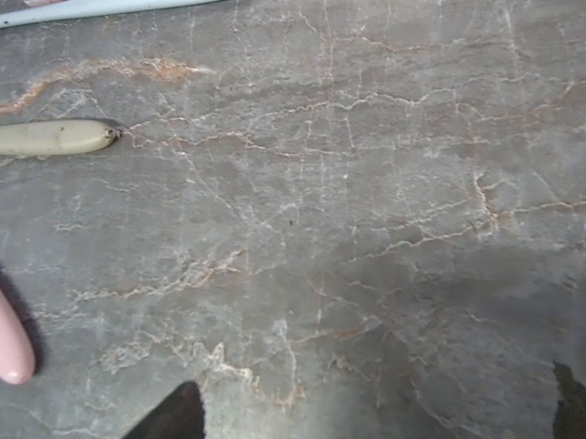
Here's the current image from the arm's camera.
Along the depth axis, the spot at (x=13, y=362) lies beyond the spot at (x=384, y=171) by 1.4 inches.
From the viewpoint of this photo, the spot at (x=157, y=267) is 7.1 inches away.
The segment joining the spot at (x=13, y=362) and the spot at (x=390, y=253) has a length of 6.0 inches.
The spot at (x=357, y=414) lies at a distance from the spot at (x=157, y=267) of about 3.8 inches.
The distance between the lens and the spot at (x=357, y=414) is 5.5 inches.
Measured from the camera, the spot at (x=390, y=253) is 5.7 inches away.
